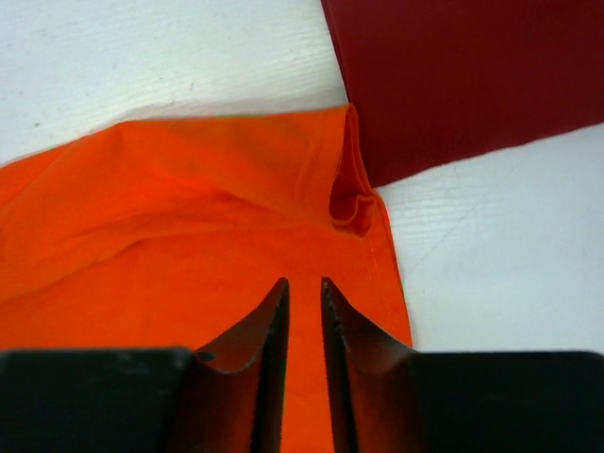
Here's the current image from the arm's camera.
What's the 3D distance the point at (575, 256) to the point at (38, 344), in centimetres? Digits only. 41.1
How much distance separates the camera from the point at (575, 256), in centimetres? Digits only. 23.7
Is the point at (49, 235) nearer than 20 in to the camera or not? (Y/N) Y
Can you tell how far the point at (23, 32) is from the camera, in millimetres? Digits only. 221
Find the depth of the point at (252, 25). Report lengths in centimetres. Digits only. 20.8
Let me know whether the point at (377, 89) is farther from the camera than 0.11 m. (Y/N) Y
